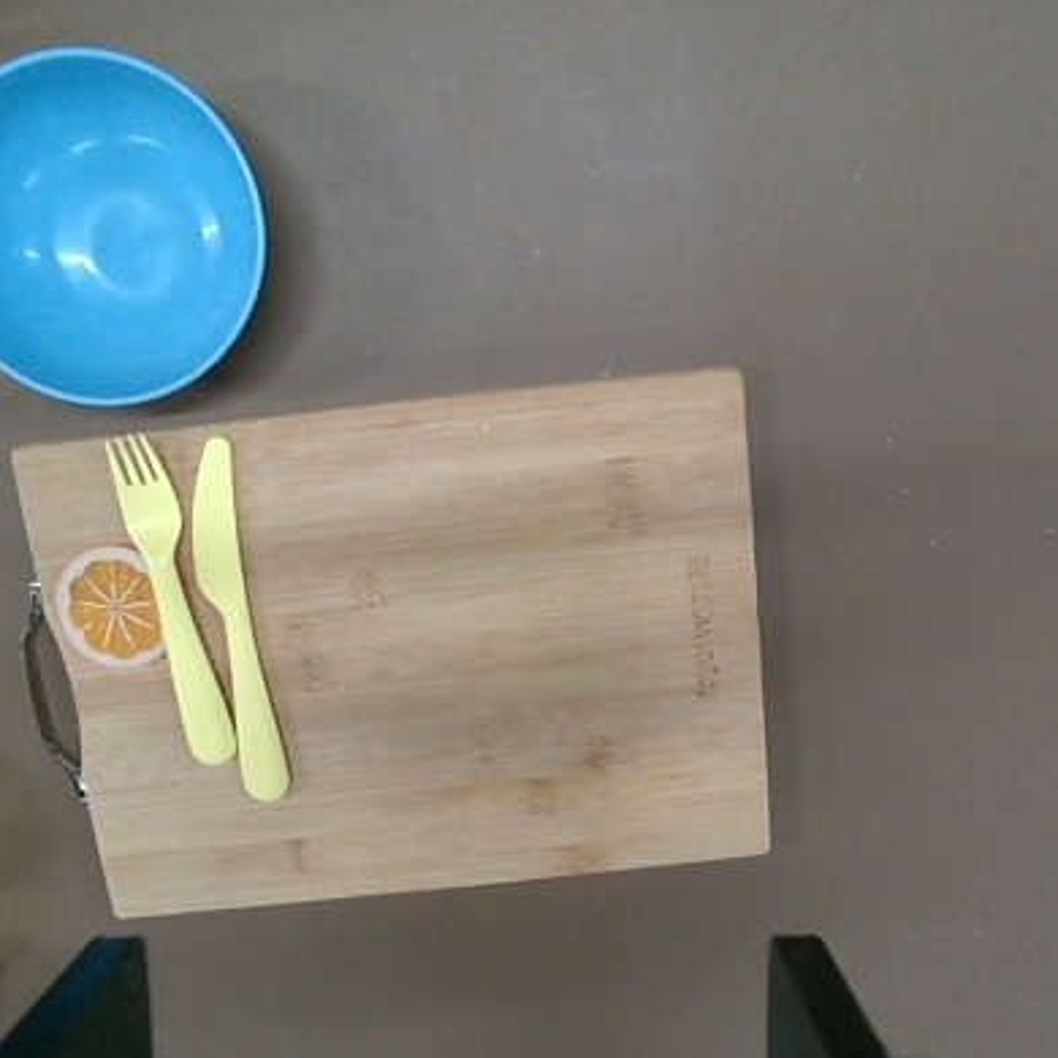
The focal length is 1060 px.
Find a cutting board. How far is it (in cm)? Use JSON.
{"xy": [503, 579], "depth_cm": 48.4}
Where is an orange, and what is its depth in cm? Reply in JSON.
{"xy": [112, 625], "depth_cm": 48.3}
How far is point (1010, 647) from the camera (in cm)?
50.4
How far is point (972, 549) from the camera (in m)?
0.493
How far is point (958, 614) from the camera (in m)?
0.501
